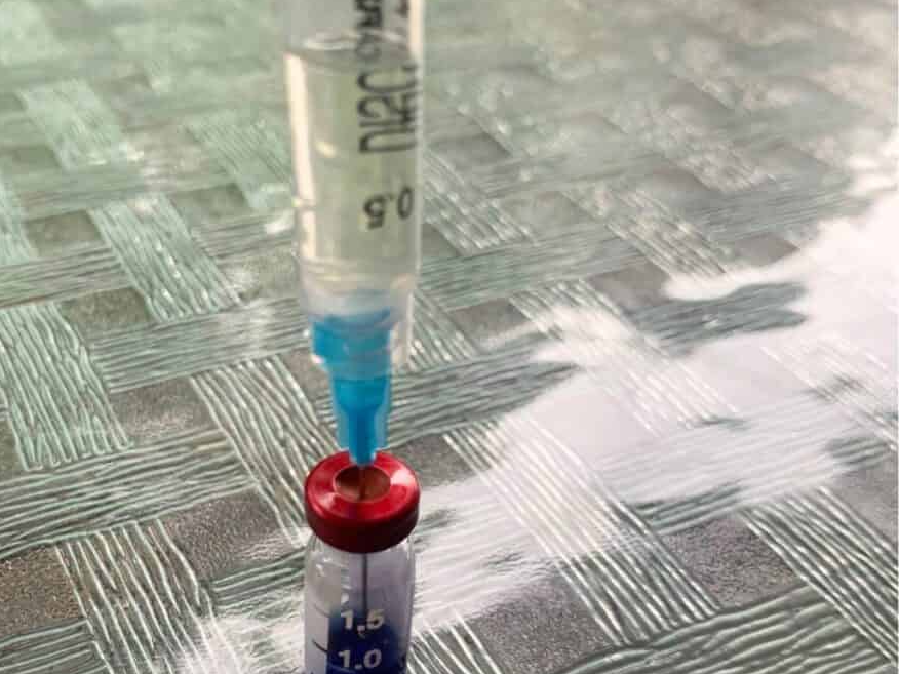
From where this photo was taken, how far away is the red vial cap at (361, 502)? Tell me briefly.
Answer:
The depth is 0.164 meters.
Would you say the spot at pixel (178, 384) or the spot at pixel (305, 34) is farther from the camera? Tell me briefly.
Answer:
the spot at pixel (178, 384)
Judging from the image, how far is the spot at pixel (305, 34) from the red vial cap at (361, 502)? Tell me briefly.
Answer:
My estimate is 0.046 meters.
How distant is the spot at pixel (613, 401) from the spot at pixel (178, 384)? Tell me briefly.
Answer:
My estimate is 0.056 meters.
